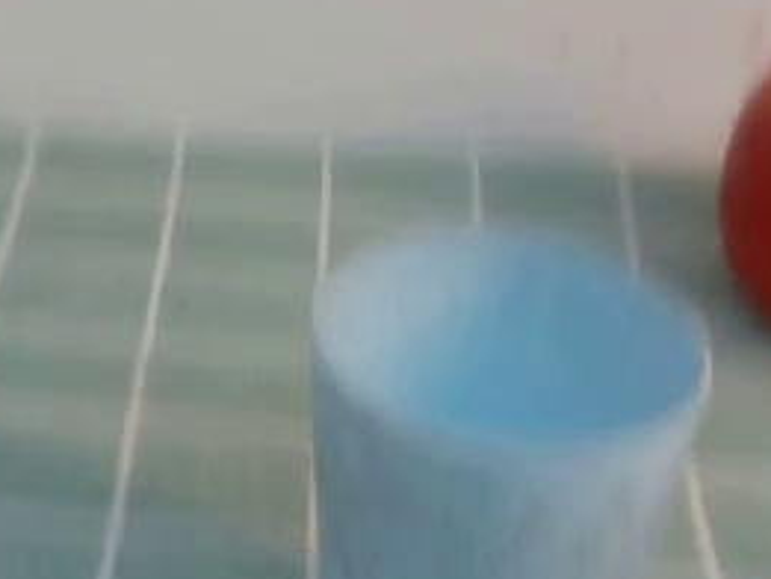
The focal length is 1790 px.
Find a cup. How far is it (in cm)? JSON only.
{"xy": [509, 382], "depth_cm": 39.3}
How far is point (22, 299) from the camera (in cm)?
52.8
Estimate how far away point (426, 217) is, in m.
0.585
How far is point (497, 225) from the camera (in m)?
0.582
